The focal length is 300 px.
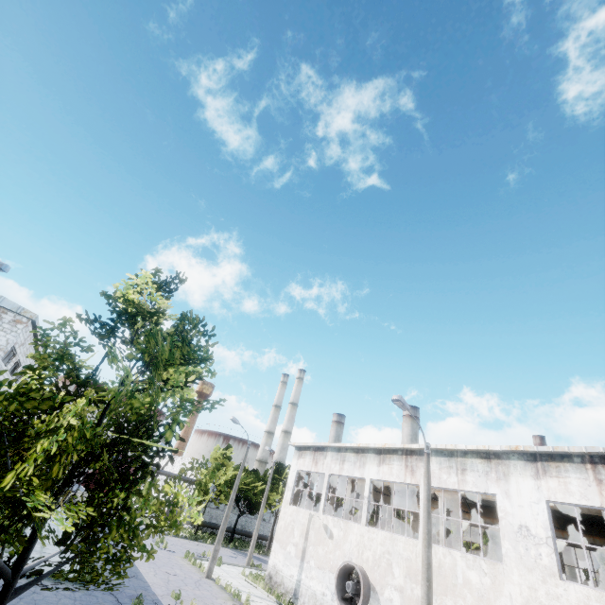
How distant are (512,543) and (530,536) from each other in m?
0.83

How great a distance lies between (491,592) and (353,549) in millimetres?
8013

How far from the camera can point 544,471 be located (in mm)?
13516

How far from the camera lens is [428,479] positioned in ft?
42.0

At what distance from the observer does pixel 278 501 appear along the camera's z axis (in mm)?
43562

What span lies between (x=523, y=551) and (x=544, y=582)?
103 centimetres

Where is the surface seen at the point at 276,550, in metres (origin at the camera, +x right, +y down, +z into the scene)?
(-1.99, 19.01, 23.17)

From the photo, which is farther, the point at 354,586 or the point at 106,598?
the point at 354,586

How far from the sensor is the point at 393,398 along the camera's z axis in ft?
44.1

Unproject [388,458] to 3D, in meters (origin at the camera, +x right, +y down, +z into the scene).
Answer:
(5.67, 10.19, 19.83)

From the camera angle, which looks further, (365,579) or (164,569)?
(164,569)

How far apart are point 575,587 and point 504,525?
8.83 ft

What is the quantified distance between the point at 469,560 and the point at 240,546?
3268 cm

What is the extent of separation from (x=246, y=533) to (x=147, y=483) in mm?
45663

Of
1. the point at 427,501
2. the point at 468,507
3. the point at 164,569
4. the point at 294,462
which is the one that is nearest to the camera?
the point at 427,501

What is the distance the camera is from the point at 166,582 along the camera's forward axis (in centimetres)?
1783

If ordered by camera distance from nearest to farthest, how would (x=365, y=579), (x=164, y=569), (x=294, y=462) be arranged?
(x=365, y=579)
(x=164, y=569)
(x=294, y=462)

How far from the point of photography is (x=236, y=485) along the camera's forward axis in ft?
78.8

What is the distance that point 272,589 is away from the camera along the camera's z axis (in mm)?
21594

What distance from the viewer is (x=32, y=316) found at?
19.3 m

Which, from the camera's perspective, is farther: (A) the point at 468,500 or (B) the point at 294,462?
(A) the point at 468,500

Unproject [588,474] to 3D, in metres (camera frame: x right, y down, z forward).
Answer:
(11.74, 7.05, 12.42)

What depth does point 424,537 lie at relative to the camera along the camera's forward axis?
38.4 ft
